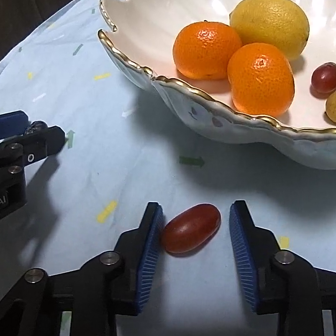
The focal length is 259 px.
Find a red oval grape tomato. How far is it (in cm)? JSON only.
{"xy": [191, 228], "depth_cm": 11.0}
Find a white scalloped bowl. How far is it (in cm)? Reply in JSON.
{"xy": [280, 125], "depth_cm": 8.6}
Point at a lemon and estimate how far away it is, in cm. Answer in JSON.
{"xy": [269, 25], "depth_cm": 15.2}
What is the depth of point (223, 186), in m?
0.135
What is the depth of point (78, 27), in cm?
27.4
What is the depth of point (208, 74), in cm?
15.9
